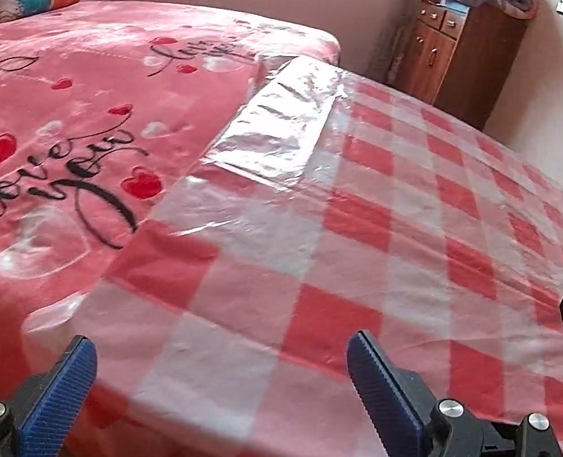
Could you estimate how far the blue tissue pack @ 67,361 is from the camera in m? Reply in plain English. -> I don't see a blue tissue pack.
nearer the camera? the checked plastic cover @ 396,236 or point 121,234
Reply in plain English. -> the checked plastic cover @ 396,236
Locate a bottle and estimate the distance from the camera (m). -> There isn't a bottle in this view.
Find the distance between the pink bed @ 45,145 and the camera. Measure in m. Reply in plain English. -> About 0.409 meters from the camera.
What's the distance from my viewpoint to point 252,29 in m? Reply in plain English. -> The camera is 1.152 meters from point 252,29.
